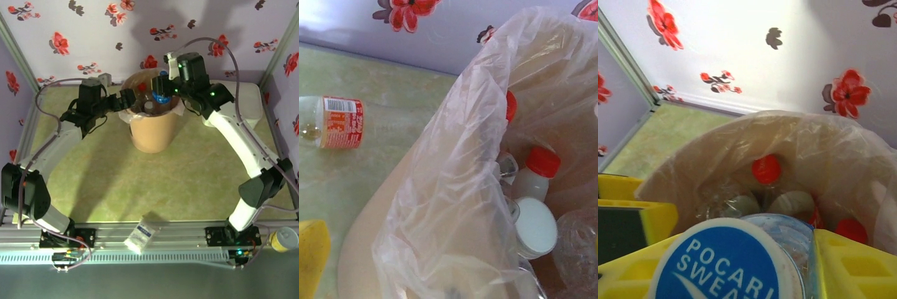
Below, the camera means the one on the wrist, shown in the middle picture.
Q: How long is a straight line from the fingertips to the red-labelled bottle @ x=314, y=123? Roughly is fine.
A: 0.27m.
